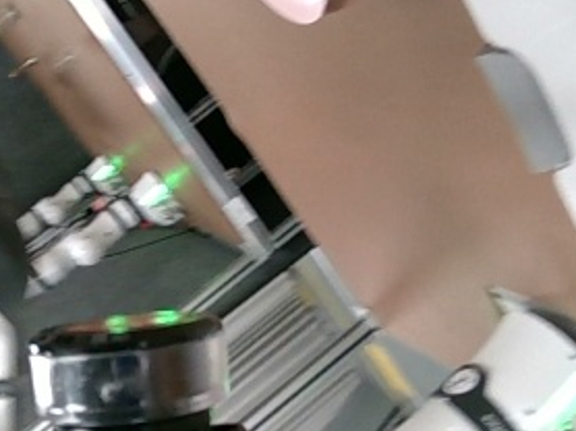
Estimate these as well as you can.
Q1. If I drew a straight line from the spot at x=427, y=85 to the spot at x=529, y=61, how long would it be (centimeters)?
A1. 44.7 centimeters.

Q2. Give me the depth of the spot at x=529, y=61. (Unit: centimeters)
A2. 35.2 centimeters.

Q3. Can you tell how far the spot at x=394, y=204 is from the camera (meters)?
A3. 1.081 meters.

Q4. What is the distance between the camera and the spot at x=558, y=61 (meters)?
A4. 0.338 meters.

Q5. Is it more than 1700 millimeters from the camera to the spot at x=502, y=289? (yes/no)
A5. No.

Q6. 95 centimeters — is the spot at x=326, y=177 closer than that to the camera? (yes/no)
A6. No.

